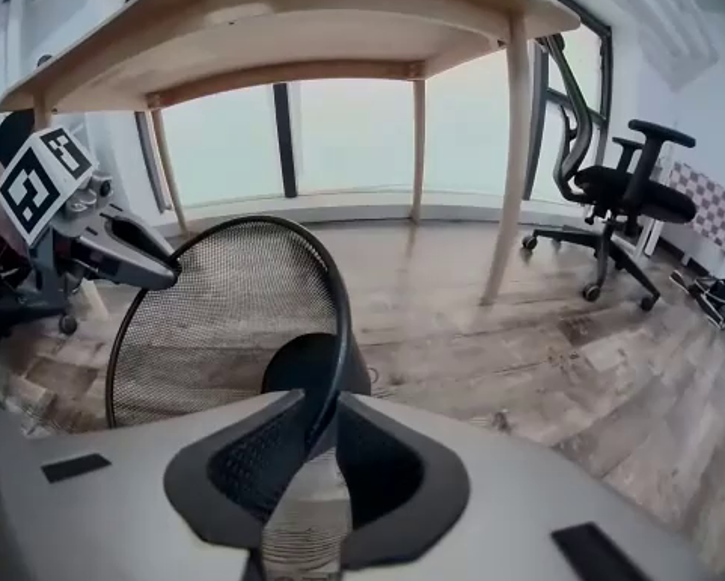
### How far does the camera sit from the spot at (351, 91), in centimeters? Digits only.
100.6

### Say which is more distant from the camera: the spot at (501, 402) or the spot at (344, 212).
spot at (344, 212)

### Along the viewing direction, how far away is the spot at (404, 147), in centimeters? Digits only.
124.5

